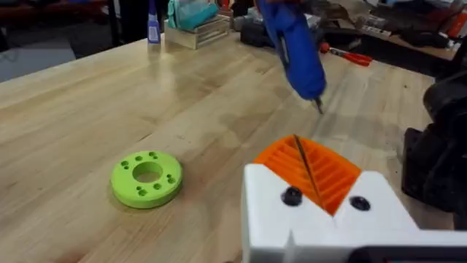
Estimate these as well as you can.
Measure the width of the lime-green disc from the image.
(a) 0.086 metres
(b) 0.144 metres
a

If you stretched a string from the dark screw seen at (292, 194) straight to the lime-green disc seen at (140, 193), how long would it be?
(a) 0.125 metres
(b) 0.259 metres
b

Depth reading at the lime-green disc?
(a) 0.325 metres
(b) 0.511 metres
a

